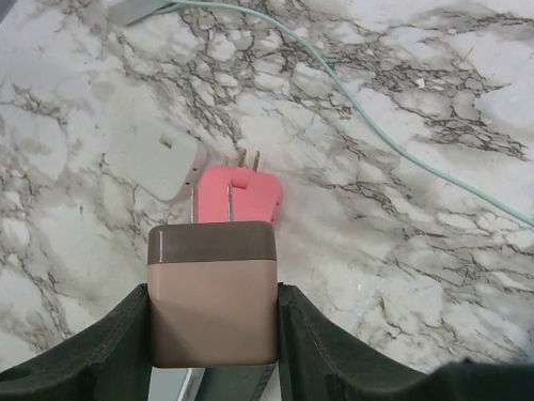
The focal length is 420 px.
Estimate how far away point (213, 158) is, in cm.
35.2
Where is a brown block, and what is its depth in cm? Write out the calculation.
Pixel: (213, 291)
Endpoints: (210, 222), (216, 364)
Size in the image = √((216 − 210)² + (364 − 222)²) = 142 px
Actual size ≈ 4.3 cm
Depth = focal length × actual size ÷ size in the image = 420 × 4.3 ÷ 142 = 12.7 cm
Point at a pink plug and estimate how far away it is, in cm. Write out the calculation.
Pixel: (237, 195)
Endpoints: (199, 187), (282, 187)
Size in the image = 282 − 199 = 83 px
Actual size ≈ 6.6 cm
Depth = focal length × actual size ÷ size in the image = 420 × 6.6 ÷ 83 = 33.4 cm
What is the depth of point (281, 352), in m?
0.135
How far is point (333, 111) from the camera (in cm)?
32.8
